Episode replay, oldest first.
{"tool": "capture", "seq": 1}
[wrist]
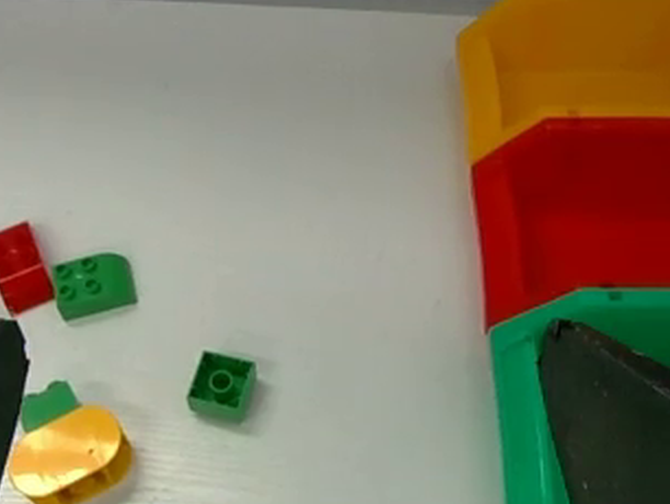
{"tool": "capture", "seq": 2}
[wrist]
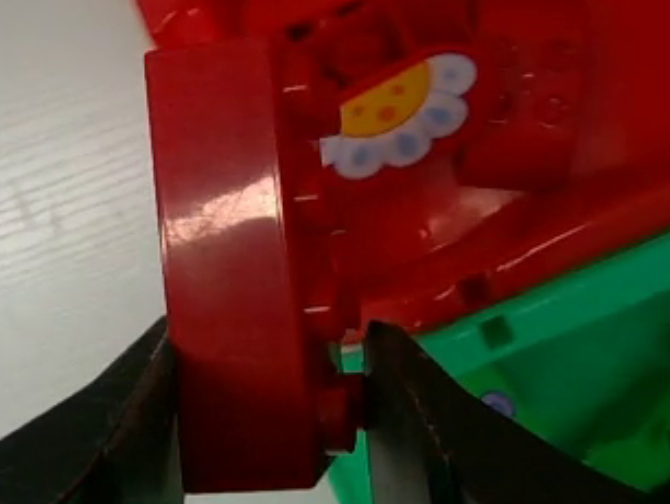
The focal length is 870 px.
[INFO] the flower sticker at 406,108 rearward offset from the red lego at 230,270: 0.109 m
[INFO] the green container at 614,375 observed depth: 0.267 m
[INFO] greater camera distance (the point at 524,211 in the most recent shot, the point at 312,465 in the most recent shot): the point at 524,211 in the most recent shot
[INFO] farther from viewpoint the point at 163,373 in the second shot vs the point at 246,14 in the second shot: the point at 246,14 in the second shot
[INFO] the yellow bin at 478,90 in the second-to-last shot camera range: 0.584 m
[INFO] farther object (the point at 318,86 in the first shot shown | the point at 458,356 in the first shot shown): the point at 318,86 in the first shot shown
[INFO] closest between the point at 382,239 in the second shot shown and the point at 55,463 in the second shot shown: the point at 55,463 in the second shot shown
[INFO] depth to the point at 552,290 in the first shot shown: 0.528 m
